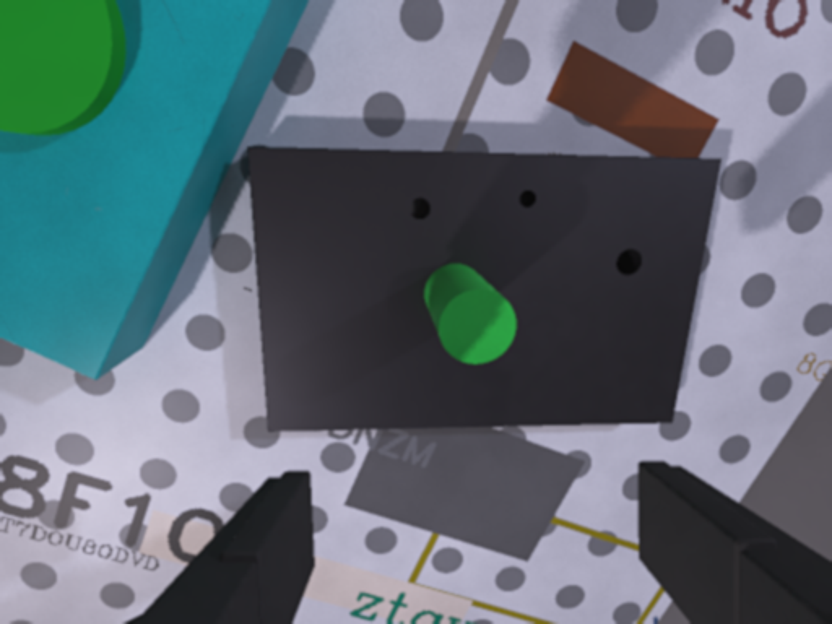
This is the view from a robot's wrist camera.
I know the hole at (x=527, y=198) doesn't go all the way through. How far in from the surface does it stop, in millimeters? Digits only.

10

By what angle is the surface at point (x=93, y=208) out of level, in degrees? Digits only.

0

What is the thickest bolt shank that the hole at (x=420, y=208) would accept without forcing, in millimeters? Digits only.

7

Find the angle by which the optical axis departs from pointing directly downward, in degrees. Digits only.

16

